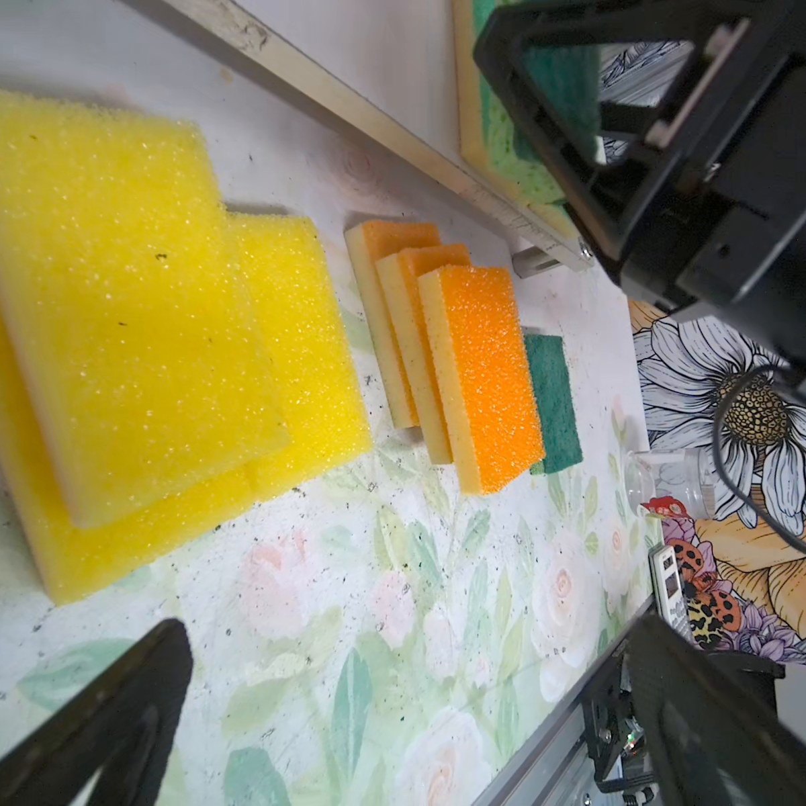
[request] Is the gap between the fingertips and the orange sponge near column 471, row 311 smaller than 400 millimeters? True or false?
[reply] True
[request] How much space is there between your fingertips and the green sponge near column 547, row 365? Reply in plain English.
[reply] About 342 millimeters from the green sponge near column 547, row 365.
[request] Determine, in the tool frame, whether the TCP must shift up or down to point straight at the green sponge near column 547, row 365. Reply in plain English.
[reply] The gripper should go down.
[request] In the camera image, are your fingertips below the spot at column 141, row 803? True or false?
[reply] False.
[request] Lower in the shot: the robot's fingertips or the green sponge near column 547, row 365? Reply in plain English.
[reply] In the shot, the robot's fingertips appear lower than the green sponge near column 547, row 365.
